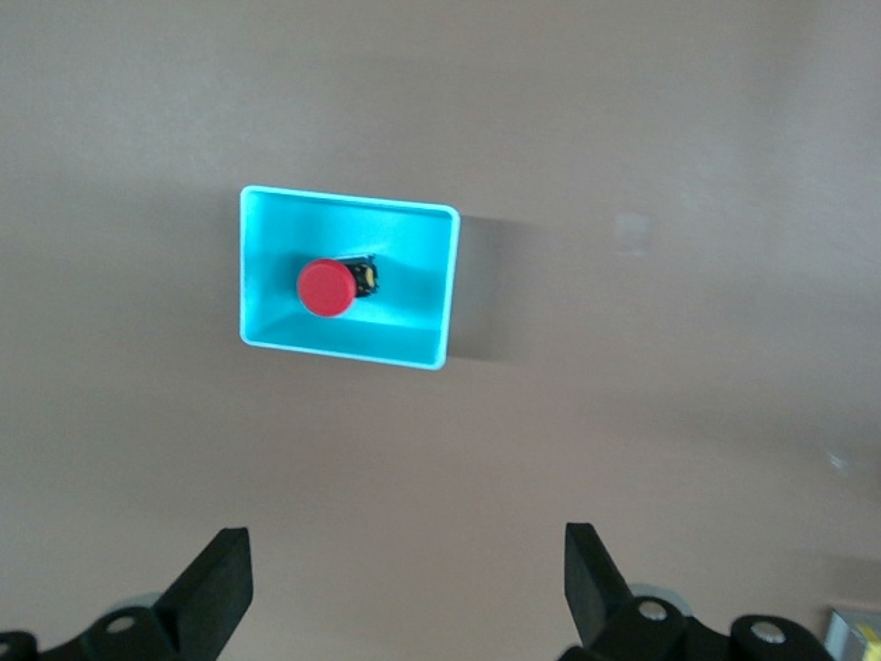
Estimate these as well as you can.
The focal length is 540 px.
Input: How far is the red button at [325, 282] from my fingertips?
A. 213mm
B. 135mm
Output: A
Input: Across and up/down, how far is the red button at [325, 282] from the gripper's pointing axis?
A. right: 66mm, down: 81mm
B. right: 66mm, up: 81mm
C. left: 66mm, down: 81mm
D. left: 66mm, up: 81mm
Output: D
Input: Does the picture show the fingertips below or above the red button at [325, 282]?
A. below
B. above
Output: A
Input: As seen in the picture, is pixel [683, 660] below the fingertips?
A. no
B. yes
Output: B
